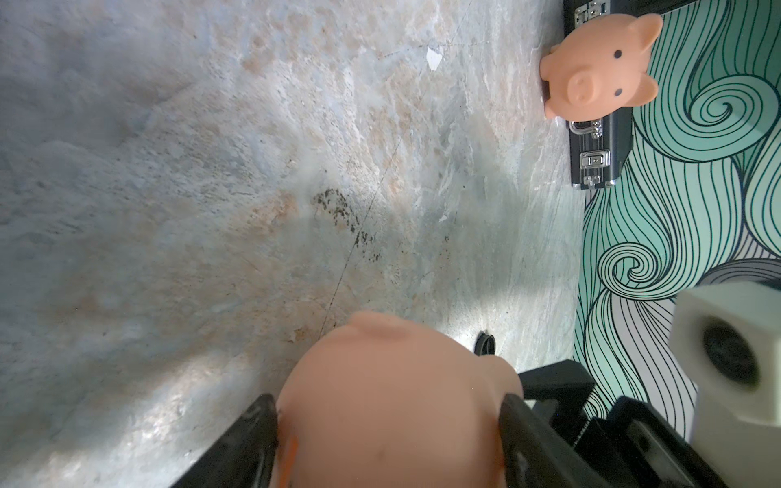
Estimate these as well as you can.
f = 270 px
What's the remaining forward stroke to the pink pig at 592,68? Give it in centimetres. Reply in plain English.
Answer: Ignoring sideways offset, the pink pig at 592,68 is ahead of the fingertips along the tool axis by 29.9 centimetres.
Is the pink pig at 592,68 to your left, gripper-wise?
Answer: no
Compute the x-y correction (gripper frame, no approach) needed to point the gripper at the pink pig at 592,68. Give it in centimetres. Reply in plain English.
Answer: In the tool frame, pointing the fingers straight at the pink pig at 592,68 calls for a shift of 23.5 centimetres right and 12.0 centimetres up.
